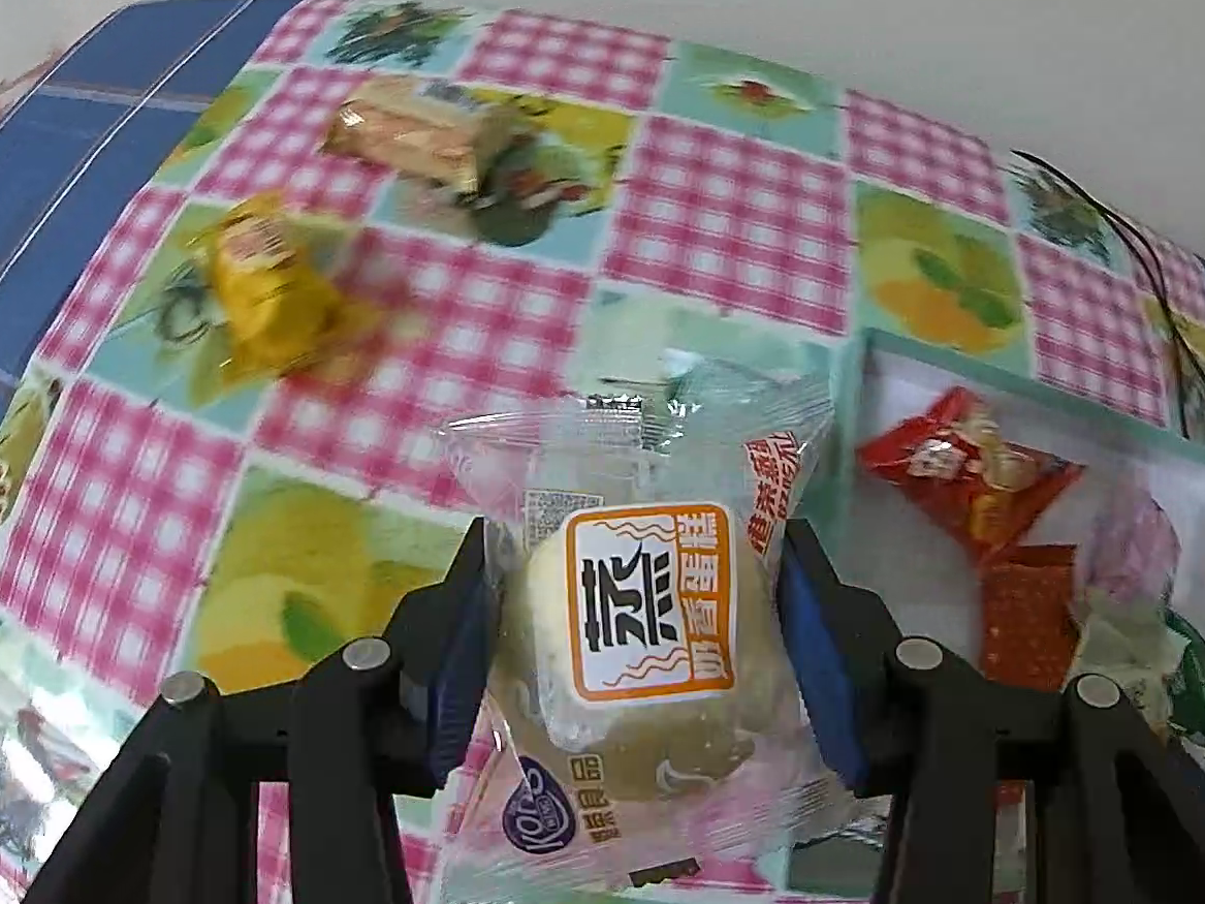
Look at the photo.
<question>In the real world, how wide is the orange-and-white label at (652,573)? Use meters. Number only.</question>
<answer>0.024</answer>
